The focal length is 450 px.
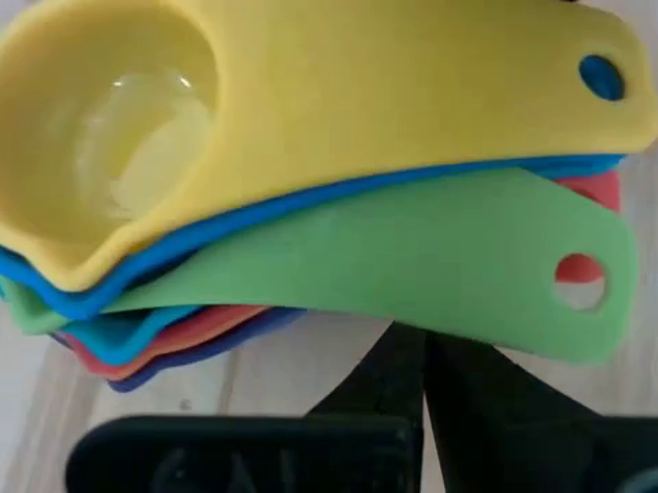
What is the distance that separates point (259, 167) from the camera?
0.064 m

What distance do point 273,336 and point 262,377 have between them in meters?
0.014

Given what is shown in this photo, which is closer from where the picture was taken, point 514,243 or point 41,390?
point 514,243

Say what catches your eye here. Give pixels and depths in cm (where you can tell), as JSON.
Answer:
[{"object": "green handle", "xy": [413, 318]}, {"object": "yellow cup", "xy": [113, 123], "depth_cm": 7.9}]

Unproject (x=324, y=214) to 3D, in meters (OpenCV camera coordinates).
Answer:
(-0.001, -0.005, 0.067)

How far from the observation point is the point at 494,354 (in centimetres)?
7.5

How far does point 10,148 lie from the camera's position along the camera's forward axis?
0.076 m

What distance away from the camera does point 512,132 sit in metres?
0.066

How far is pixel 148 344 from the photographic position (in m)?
0.080

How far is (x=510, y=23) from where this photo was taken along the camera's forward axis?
0.068 meters

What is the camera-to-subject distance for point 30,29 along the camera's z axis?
0.236 ft

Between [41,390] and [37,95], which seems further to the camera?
[41,390]

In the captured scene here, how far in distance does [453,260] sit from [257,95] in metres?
0.038

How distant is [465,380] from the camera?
67 mm

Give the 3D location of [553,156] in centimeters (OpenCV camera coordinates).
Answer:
(3.6, -1.4, 6.7)

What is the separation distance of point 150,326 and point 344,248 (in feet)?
0.117

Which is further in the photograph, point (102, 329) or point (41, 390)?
point (41, 390)

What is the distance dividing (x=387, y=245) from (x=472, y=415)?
28 millimetres
